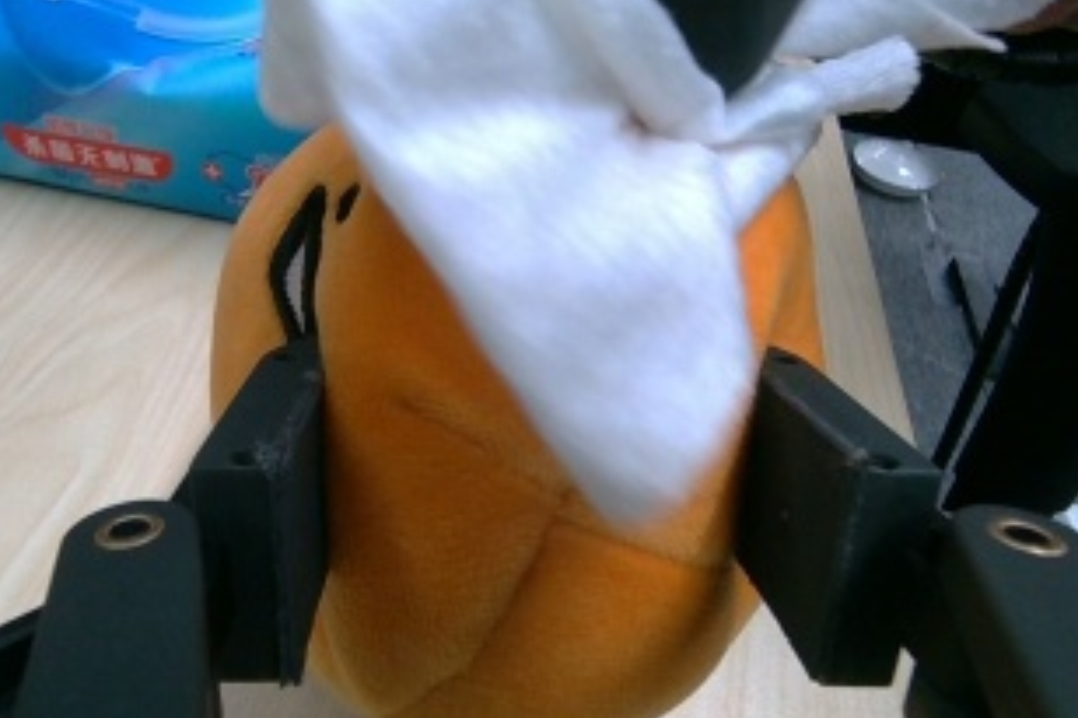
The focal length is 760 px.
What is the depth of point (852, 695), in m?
0.174
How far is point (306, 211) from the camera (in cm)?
10.5
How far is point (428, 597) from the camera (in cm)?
8.3
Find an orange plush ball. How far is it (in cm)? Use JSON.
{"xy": [523, 628], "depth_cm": 8.2}
